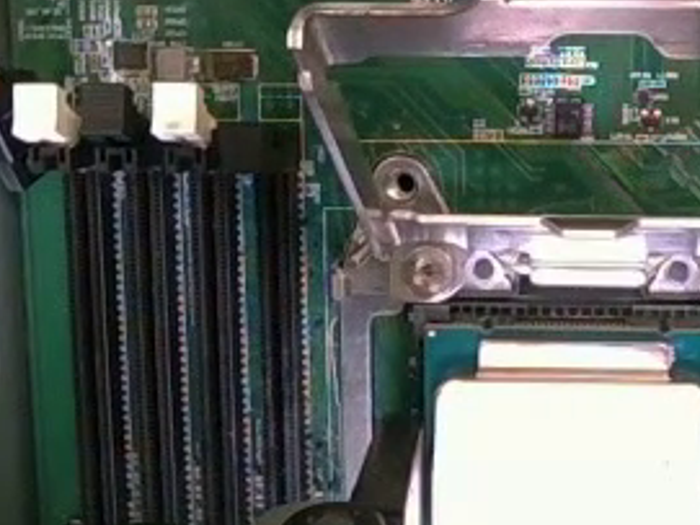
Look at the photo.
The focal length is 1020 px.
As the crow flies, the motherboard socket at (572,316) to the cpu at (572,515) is 30 millimeters.
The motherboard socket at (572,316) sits 156 millimeters from the camera.
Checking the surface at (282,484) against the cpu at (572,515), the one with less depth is the cpu at (572,515).
